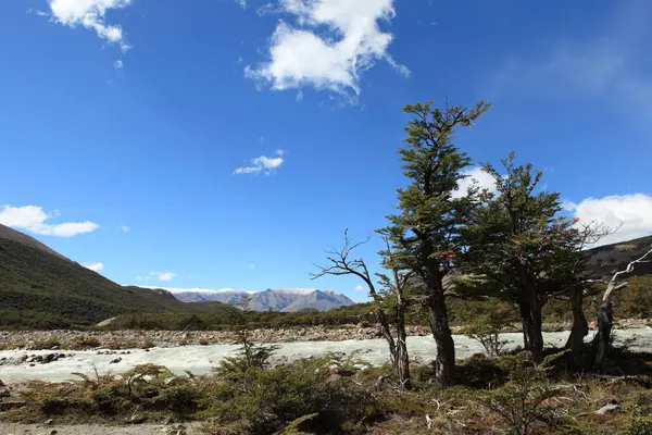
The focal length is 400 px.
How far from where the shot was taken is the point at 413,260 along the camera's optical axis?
14.4m

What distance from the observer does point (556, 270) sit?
15.5m

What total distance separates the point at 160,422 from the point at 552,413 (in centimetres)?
945

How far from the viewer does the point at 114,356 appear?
29875mm

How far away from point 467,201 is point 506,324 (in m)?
8.56

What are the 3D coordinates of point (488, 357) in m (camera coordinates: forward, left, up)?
(19.05, -7.69, -6.61)

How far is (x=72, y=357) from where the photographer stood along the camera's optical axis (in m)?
30.5

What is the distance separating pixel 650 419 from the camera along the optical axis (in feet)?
18.5

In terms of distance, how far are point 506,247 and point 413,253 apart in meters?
3.19

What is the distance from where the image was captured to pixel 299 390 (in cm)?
985

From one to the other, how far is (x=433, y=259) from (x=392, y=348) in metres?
3.58

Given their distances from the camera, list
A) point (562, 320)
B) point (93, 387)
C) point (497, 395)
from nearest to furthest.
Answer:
point (497, 395) → point (93, 387) → point (562, 320)

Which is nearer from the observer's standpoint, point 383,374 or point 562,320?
point 383,374

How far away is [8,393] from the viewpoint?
44.5 feet

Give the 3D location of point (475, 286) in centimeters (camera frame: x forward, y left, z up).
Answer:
(1522, -565, -261)

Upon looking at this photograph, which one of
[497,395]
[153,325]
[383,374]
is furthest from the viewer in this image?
[153,325]

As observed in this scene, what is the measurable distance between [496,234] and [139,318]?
64.9 m

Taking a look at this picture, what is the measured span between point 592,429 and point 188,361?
24.6 m

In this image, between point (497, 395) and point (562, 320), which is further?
point (562, 320)

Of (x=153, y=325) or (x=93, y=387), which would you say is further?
(x=153, y=325)

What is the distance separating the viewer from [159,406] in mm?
12016

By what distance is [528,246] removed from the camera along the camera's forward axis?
13.8 m

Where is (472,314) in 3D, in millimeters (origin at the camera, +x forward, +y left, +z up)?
(21781, -7916, -5267)
